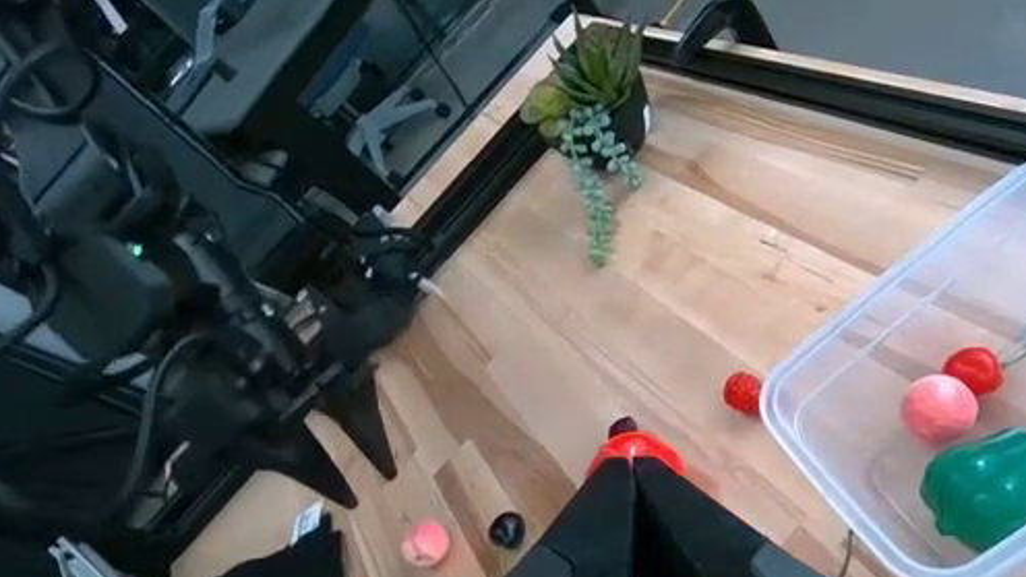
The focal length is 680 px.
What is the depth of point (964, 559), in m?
0.306
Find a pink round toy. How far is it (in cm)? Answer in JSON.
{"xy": [940, 406], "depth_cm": 31.6}
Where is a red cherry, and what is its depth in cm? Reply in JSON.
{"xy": [971, 365], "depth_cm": 32.7}
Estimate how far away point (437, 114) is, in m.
3.303
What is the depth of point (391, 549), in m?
0.535
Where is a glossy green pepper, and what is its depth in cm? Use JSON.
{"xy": [1000, 478], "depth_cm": 27.4}
